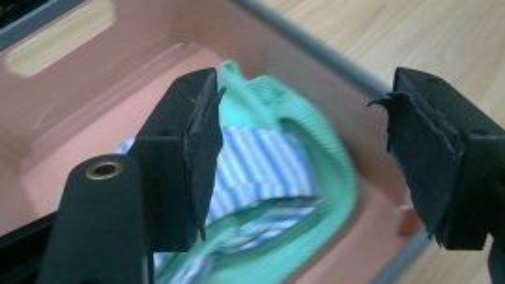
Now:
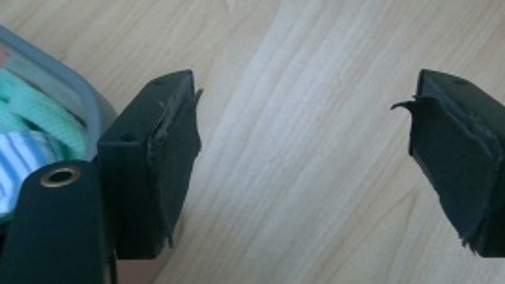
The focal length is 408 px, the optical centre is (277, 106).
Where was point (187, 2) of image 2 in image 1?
[407, 49]
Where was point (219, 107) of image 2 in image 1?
hidden
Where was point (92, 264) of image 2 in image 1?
on the gripper
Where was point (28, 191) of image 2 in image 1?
on the gripper
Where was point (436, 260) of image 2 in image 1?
out of view
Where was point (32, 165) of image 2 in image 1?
[292, 162]
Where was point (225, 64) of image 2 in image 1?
hidden
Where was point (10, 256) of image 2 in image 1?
on the gripper
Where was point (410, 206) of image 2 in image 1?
out of view
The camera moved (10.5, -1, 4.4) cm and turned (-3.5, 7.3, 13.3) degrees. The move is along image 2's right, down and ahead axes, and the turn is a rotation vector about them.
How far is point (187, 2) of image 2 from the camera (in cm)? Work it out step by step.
In image 1: (407, 49)
Lens distortion: small
Without the rotation = (407, 49) rotated by (3.5, -7.3, -13.3) degrees = (334, 3)
Disparity in x = 334 − 187 = 147 px
Pixels from centre = 334 − 277 = 57 px
Depth = (focal length × move right − pixels from centre × move ahead) / disparity = (408 × 10.5 − 57 × 4.4) / 147 = (4284 − 250.8) / 147 = 4033.2 / 147 = 27.4 cm
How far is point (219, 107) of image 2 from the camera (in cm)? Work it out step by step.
In image 1: hidden, so can't triangulate
Depth ≈ 22.7 cm
